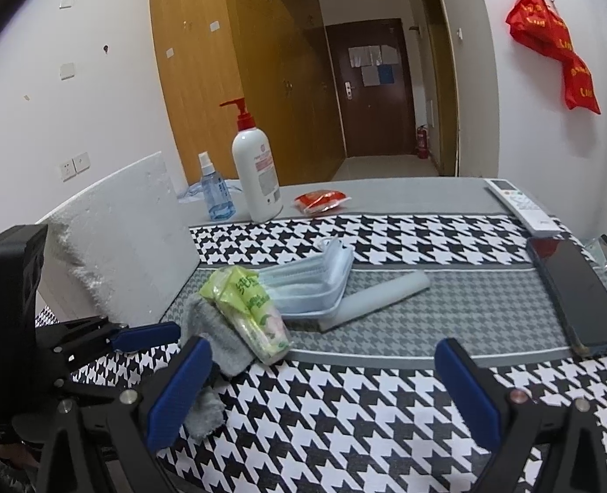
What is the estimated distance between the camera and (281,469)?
11.7cm

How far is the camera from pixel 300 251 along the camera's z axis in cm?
32.4

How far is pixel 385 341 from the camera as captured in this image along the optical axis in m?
0.187

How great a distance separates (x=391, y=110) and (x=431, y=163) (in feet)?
3.054

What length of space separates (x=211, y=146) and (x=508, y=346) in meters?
1.687

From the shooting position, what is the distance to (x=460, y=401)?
73 mm

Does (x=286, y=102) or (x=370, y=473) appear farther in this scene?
(x=286, y=102)

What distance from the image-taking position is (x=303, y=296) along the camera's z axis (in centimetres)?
20.3

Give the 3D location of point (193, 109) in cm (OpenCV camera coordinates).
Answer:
(-68.0, -84.4, 139.5)

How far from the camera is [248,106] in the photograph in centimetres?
133.6

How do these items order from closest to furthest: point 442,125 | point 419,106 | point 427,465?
point 427,465 < point 442,125 < point 419,106

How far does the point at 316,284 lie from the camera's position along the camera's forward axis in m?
0.200

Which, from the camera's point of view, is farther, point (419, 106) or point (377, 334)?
point (419, 106)

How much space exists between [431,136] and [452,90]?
3.136 ft

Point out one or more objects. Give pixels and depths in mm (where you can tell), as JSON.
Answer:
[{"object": "pump bottle", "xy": [256, 174], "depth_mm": 385}, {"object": "tablecloth", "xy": [366, 423], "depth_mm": 135}, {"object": "face masks", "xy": [309, 281], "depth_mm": 203}, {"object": "phone", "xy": [580, 296]}]

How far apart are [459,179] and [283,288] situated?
41.5 centimetres

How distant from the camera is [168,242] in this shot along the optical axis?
0.951 feet

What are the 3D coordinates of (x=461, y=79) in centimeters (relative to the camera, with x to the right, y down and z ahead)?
(101.3, -113.9, 129.8)
